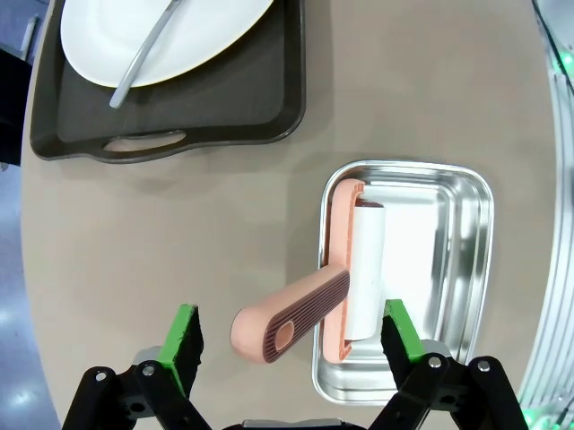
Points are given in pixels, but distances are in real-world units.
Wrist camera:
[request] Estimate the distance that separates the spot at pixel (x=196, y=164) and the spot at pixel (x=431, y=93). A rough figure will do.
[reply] About 219mm.
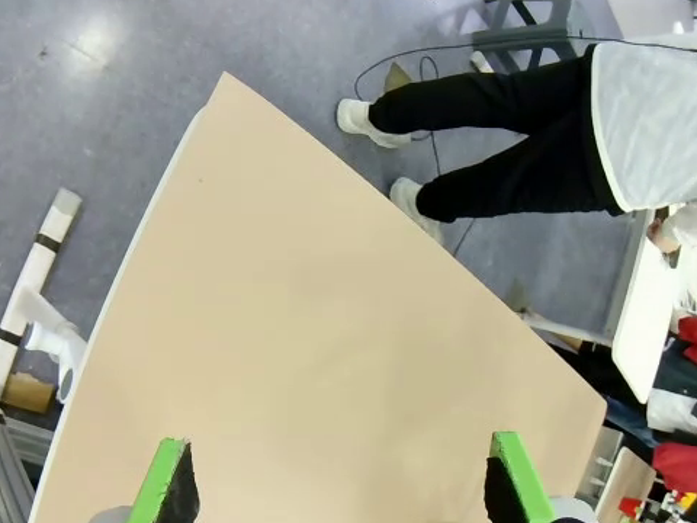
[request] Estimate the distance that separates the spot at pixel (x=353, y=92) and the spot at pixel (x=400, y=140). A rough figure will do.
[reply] About 211mm.
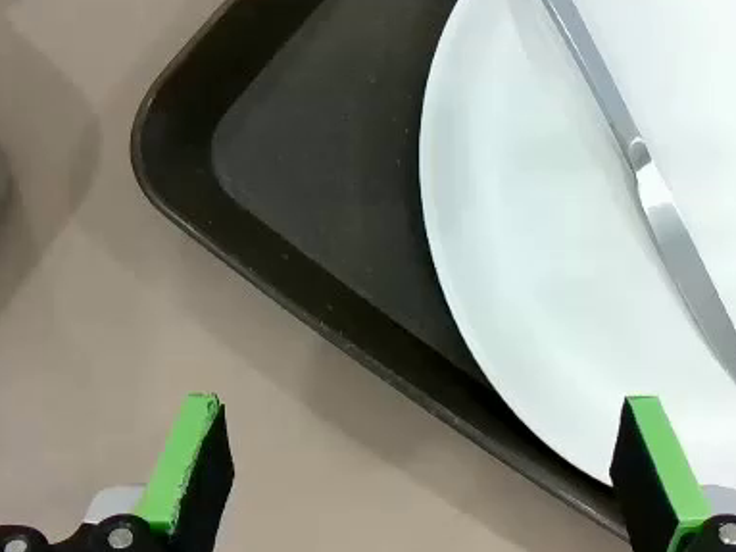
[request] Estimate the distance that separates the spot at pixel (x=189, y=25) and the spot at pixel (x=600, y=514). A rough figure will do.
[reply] About 234mm.
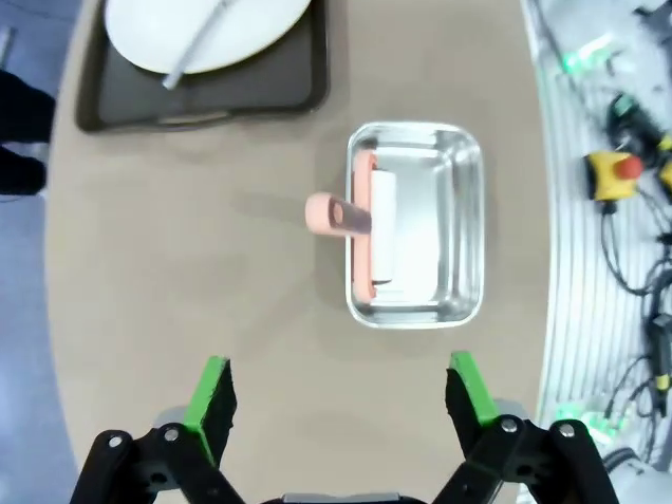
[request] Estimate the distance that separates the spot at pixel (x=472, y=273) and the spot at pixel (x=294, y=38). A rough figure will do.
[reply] About 314mm.
